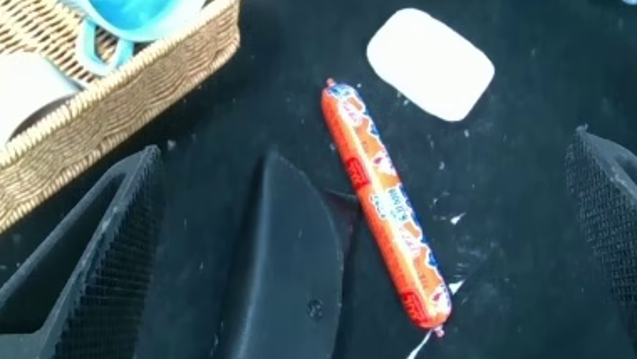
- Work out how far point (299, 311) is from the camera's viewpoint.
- 11.3 inches
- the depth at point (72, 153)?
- 12.0 inches
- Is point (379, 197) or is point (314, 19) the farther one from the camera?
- point (314, 19)
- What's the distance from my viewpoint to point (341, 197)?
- 13.6 inches
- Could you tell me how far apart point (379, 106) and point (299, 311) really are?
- 6.4 inches
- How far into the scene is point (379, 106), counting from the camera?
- 15.0 inches
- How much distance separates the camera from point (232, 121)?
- 14.1 inches
